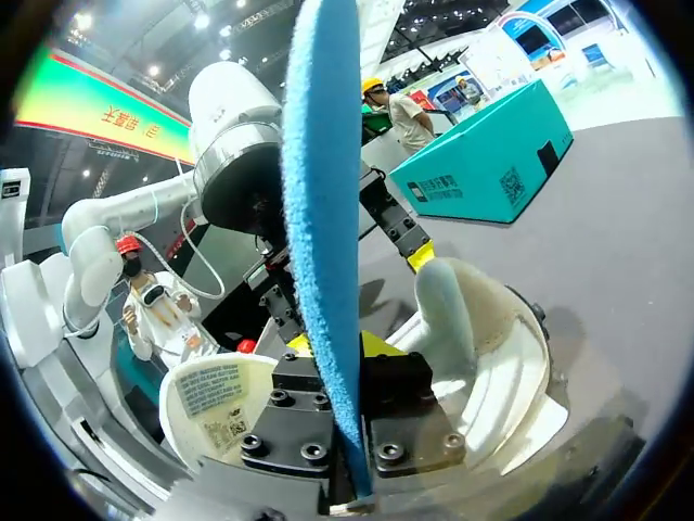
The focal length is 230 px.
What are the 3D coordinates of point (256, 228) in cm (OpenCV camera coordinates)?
(-6.9, -1.5, 15.5)

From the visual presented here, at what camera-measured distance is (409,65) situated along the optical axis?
18.682 feet

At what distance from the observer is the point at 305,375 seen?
0.236 feet

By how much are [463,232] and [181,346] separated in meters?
1.338

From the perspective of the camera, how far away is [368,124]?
240.4 centimetres

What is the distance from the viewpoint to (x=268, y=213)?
143 mm

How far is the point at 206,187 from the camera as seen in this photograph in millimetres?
99

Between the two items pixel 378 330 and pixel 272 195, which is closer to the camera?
pixel 272 195

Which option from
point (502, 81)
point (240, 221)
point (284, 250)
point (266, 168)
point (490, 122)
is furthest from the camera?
point (502, 81)

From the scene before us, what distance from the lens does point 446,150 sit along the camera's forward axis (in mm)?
285

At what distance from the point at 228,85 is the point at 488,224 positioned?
0.394 metres

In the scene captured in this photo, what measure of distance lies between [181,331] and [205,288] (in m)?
1.616

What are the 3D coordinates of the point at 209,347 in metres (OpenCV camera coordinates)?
(-0.797, 0.549, 1.027)

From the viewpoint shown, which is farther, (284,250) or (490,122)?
(490,122)

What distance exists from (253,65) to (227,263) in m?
5.124

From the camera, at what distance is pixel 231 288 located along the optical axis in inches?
98.51

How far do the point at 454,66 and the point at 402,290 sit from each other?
28.127 ft

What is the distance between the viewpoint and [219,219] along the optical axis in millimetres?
122

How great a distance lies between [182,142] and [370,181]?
21.593 ft

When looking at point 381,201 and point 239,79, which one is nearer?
point 381,201

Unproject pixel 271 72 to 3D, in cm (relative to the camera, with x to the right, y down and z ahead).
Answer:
(-215.1, -475.3, 452.2)

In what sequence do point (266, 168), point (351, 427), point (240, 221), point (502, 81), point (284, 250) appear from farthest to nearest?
point (502, 81)
point (284, 250)
point (240, 221)
point (266, 168)
point (351, 427)

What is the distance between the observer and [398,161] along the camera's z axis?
2.484 m
